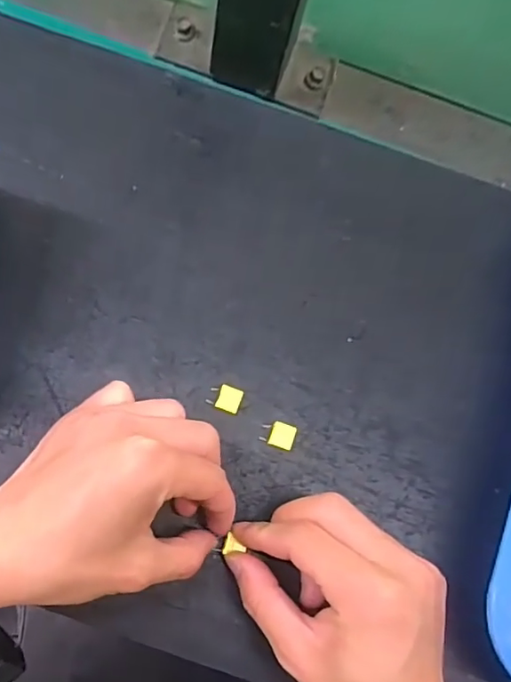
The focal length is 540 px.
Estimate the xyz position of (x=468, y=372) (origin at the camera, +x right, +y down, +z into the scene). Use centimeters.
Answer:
(11.7, 2.4, 33.5)

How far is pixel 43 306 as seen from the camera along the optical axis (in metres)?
0.303

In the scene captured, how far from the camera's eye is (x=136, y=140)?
34.4cm

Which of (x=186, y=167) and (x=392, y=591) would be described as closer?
(x=392, y=591)

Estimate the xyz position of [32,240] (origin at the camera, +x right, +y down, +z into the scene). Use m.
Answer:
(-0.129, -0.054, 0.314)

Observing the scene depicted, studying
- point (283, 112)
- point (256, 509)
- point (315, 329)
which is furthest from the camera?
point (283, 112)

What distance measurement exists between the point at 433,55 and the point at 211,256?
190 millimetres

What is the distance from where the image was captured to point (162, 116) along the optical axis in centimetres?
34.9

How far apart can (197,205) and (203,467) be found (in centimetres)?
16.2

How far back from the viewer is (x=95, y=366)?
298mm

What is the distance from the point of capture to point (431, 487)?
1.023 ft

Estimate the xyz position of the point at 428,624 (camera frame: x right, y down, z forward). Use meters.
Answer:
(0.077, 0.126, 0.231)

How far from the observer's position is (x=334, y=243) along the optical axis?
34.8cm

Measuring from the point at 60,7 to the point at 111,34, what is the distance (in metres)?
0.035

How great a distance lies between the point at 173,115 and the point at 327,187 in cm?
9.8

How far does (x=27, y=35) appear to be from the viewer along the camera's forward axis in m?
0.353

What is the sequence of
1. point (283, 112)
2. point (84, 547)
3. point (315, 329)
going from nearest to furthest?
point (84, 547), point (315, 329), point (283, 112)

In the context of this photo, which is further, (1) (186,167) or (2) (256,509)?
(1) (186,167)

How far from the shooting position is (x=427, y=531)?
0.998 ft

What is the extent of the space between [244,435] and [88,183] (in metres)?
0.170

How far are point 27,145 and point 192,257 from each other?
11.5cm

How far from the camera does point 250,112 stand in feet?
1.183

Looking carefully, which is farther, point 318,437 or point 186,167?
point 186,167
